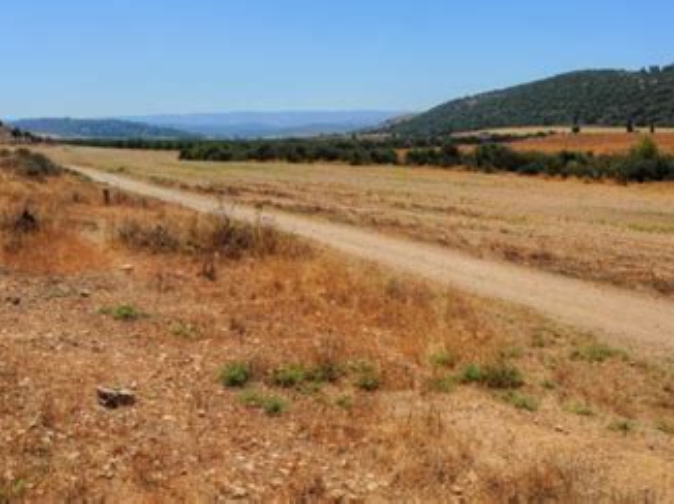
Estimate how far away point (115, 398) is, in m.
6.660
